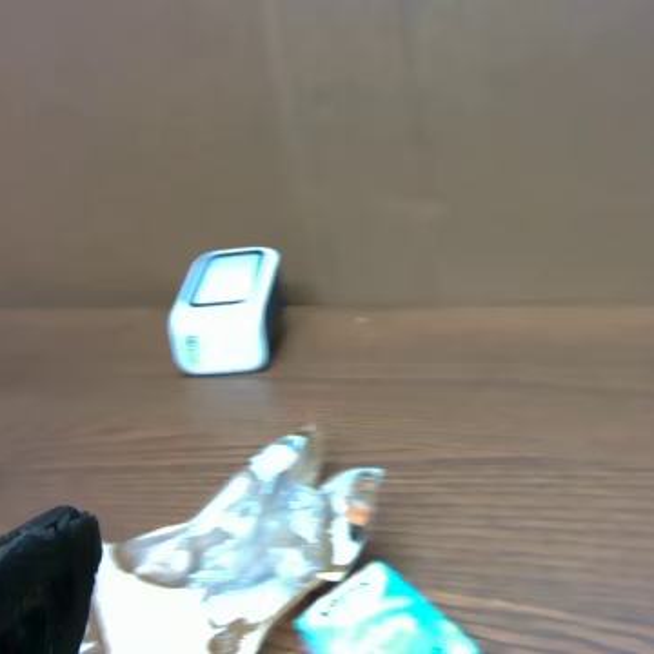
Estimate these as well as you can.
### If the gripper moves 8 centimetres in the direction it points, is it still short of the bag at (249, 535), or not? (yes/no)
yes

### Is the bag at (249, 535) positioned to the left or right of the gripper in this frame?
left

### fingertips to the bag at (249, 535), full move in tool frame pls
left: 8.4 centimetres; down: 17.0 centimetres; forward: 17.6 centimetres

